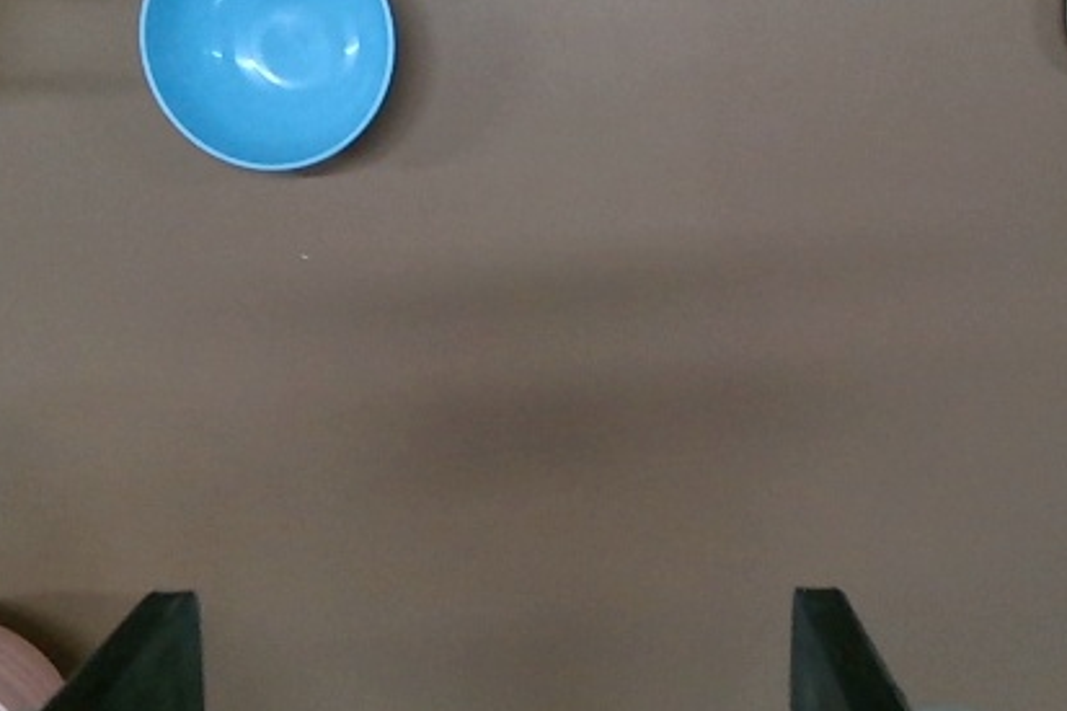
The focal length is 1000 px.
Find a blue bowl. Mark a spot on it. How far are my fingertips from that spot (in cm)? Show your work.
Where the fingertips would meet: pixel (501, 610), depth ≈ 16.4 cm
Blue bowl: pixel (264, 11), depth ≈ 55.4 cm
Forward = object depth - fingertip depth = 55.4 - 16.4 = 39.0 cm
Right of the fingertips ≈ -15.6 cm
Down from the fingertips ≈ -18.4 cm
Distance = √(forward² + right² + down²) = √(39.0² + (-15.6)² + (-18.4)²) = 45.9 cm
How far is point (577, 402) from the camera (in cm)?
60.2
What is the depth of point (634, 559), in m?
0.62
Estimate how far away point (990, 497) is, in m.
0.60
